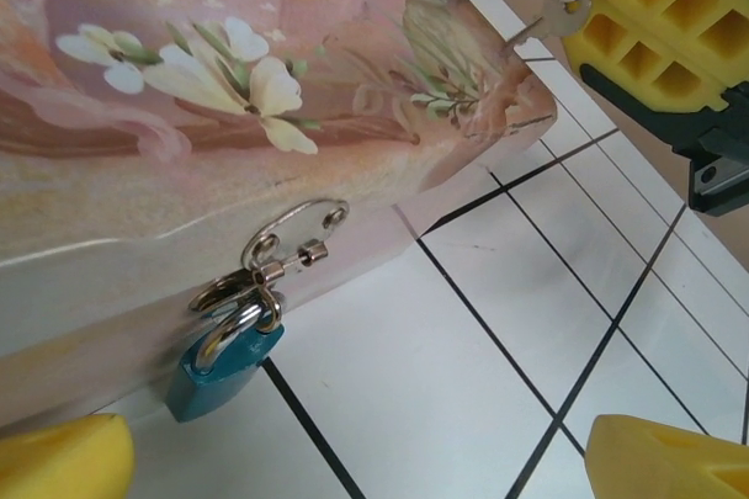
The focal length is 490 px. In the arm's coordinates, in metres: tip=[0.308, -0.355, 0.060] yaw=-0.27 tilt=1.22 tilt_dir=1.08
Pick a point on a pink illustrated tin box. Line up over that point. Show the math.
Pink illustrated tin box: at (207, 110)
Spot straight below the gripper: (257, 496)
Offset right in the image ≈ -0.048 m
Offset up in the image ≈ 0.029 m
Image right, in the arm's axes = (cos(yaw), sin(yaw)) = (cos(-0.27), sin(-0.27)) = (0.964, -0.267)
Image up, in the arm's axes = (-sin(yaw), cos(yaw)) = (0.267, 0.964)
Move = offset right × image right + offset up × image up = -0.048 × (0.964, -0.267) + 0.029 × (0.267, 0.964) = (-0.039, 0.041) m
Goal = tip + move = (0.308, -0.355) + (-0.039, 0.041) = (0.269, -0.314) m
Distance to move = √((-0.039)² + 0.041²) = 0.057 m
Lined up already (within 0.02 m)? 0.057 ≥ 0.02, so no
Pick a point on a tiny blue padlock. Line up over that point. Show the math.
Tiny blue padlock: at (226, 362)
Spot straight below the gripper: (257, 496)
Offset right in the image ≈ -0.024 m
Offset up in the image ≈ 0.017 m
Image right, in the arm's axes = (cos(yaw), sin(yaw)) = (cos(-0.27), sin(-0.27)) = (0.964, -0.267)
Image up, in the arm's axes = (-sin(yaw), cos(yaw)) = (0.267, 0.964)
Move = offset right × image right + offset up × image up = -0.024 × (0.964, -0.267) + 0.017 × (0.267, 0.964) = (-0.019, 0.023) m
Goal = tip + move = (0.308, -0.355) + (-0.019, 0.023) = (0.289, -0.332) m
Distance to move = √((-0.019)² + 0.023²) = 0.030 m
Lined up already (within 0.02 m)? 0.030 ≥ 0.02, so no
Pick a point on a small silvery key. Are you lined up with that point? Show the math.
Small silvery key: at (550, 20)
Spot straight below the gripper: (257, 496)
Offset right in the image ≈ 0.031 m
Offset up in the image ≈ 0.111 m
Image right, in the arm's axes = (cos(yaw), sin(yaw)) = (cos(-0.27), sin(-0.27)) = (0.964, -0.267)
Image up, in the arm's axes = (-sin(yaw), cos(yaw)) = (0.267, 0.964)
Move = offset right × image right + offset up × image up = 0.031 × (0.964, -0.267) + 0.111 × (0.267, 0.964) = (0.060, 0.099) m
Goal = tip + move = (0.308, -0.355) + (0.060, 0.099) = (0.368, -0.256) m
Distance to move = √(0.060² + 0.099²) = 0.116 m
Lined up (within 0.02 m)? 0.116 ≥ 0.02, so no
